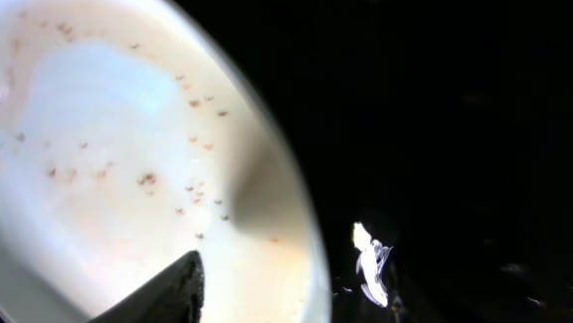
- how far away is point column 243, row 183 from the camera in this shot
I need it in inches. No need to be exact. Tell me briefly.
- From the lens, point column 243, row 183 is about 4 in away.
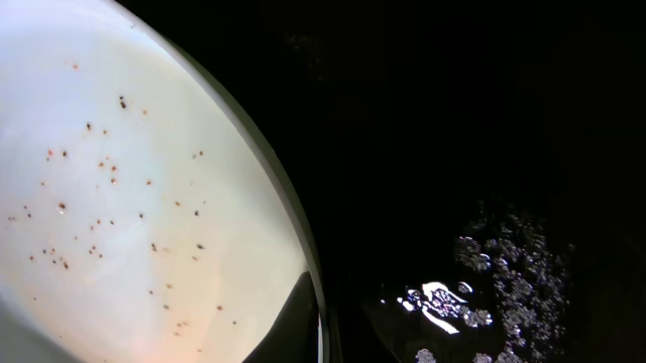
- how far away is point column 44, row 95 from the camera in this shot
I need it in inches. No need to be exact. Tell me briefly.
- From the lens, point column 44, row 95 is about 5 in away.
